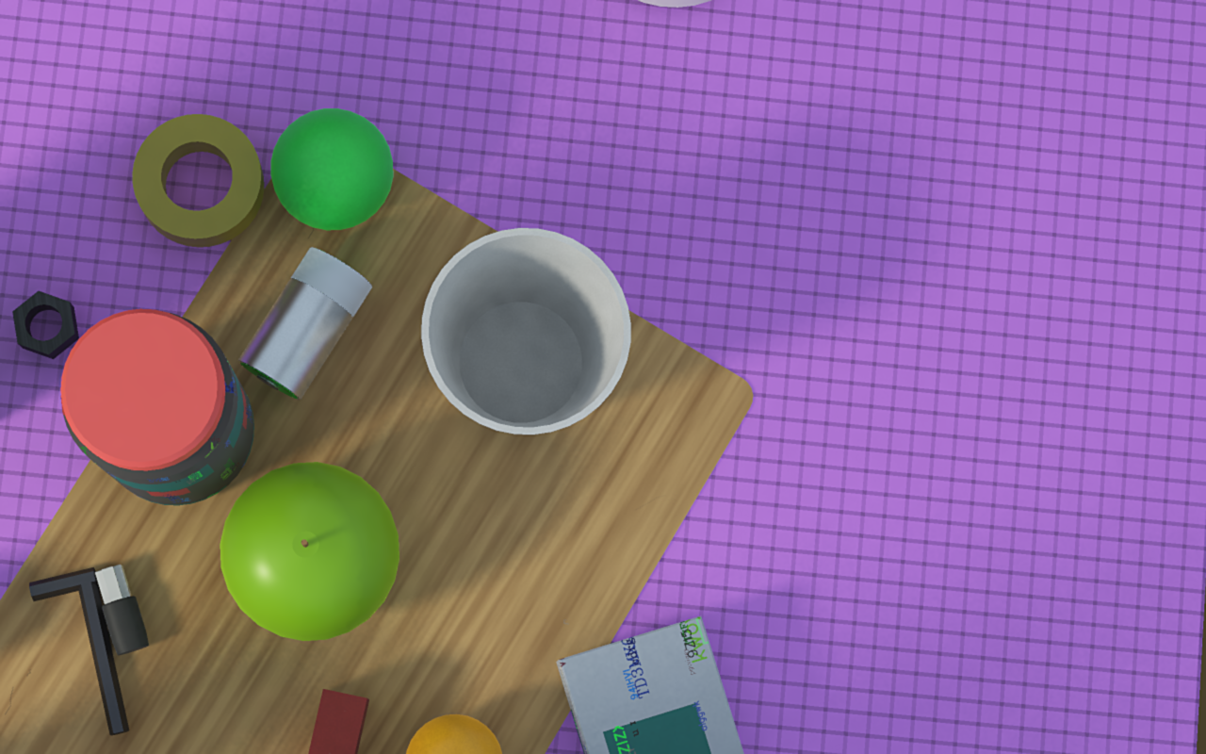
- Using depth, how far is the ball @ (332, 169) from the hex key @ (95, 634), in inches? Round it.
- About 9 inches
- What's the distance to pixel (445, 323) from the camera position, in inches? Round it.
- About 42 inches
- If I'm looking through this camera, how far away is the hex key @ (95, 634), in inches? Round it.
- About 42 inches
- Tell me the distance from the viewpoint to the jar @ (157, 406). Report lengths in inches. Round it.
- About 38 inches
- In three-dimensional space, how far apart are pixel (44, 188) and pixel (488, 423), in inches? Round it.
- About 10 inches
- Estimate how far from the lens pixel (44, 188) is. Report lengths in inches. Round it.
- About 44 inches
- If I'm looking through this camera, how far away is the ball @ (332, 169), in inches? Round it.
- About 42 inches
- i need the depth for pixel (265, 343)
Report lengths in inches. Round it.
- About 42 inches
